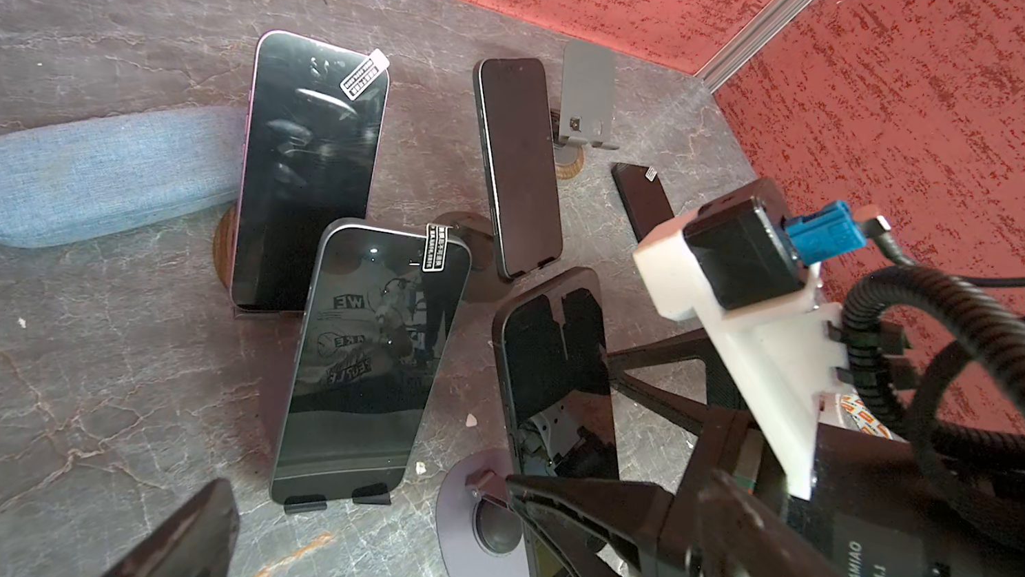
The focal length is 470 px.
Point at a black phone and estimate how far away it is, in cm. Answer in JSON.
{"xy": [383, 305], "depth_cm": 21.5}
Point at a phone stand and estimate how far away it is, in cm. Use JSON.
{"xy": [479, 529], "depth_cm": 29.8}
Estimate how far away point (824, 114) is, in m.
0.72
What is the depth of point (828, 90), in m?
0.72
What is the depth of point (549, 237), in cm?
36.8
